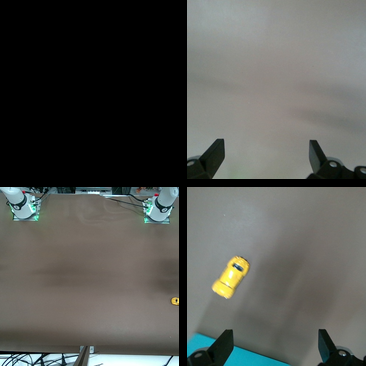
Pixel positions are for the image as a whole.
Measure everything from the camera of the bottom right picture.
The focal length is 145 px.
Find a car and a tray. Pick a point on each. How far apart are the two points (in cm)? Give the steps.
Car: at (231, 277), depth ≈ 33.4 cm
Tray: at (246, 357), depth ≈ 38.6 cm
Gap in the image plane ≈ 21.9 cm
Depth gap = 38.6 − 33.4 = 5.2 cm
Straight-line distance = √(gap in the image plane² + depth gap²) = √(21.9² + 5.2²) = 22.5 cm
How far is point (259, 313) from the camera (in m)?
0.399
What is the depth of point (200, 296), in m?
0.358
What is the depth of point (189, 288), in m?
0.349
